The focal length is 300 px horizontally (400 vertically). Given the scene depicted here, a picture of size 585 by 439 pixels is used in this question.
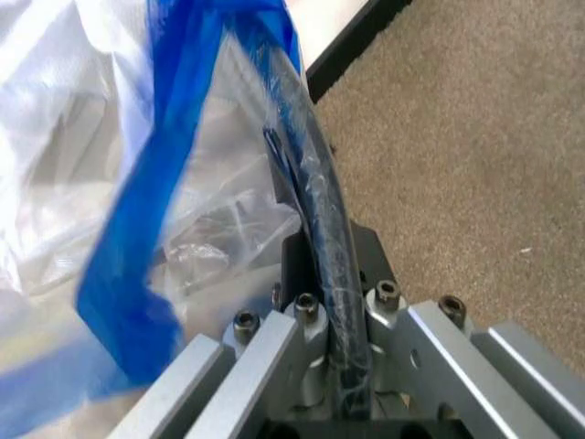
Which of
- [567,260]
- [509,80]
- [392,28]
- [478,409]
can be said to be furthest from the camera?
[392,28]

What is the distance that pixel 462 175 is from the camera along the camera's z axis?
0.356 meters

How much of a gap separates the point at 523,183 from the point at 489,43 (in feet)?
0.465

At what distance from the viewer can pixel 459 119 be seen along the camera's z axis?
0.369 meters

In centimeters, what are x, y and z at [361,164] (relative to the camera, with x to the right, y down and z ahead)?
(10.5, -6.3, 42.8)

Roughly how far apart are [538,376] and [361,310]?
0.134ft

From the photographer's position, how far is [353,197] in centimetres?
42.6

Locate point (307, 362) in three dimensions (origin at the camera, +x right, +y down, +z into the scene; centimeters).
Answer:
(0.5, 3.0, 8.6)

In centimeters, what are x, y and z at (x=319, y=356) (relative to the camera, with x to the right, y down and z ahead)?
(0.9, 2.9, 8.7)

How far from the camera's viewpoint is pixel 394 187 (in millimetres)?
397

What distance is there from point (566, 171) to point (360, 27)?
279 millimetres

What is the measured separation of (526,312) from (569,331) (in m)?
0.033

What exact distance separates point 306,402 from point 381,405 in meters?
0.023

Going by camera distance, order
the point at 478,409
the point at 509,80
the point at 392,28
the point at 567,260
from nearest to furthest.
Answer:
the point at 478,409 < the point at 567,260 < the point at 509,80 < the point at 392,28

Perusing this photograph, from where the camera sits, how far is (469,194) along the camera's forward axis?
0.349m

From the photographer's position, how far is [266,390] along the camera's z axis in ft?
0.212

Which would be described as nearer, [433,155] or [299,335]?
[299,335]

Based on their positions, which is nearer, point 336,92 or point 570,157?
point 570,157

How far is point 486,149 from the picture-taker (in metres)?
0.347

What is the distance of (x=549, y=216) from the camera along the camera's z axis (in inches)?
11.97

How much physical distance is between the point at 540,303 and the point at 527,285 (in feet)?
0.051

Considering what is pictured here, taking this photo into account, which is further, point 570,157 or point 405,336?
point 570,157

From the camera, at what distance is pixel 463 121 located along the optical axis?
14.41 inches
